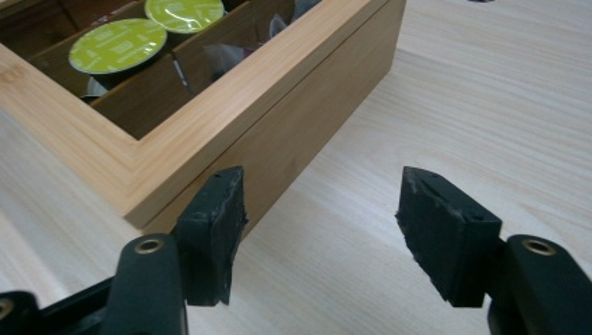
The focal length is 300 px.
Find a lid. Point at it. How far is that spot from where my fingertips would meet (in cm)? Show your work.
Where the fingertips would meet: pixel (319, 184), depth ≈ 11.2 cm
Lid: pixel (117, 45), depth ≈ 16.9 cm
Ahead = object depth - fingertip depth = 16.9 - 11.2 = 5.7 cm
Right of the fingertips ≈ -10.8 cm
Down from the fingertips ≈ -7.5 cm
Distance = √(ahead² + right² + down²) = √(5.7² + (-10.8)² + (-7.5)²) = 14.3 cm
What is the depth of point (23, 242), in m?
0.19
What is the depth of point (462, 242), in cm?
6.6
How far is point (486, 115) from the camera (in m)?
0.23
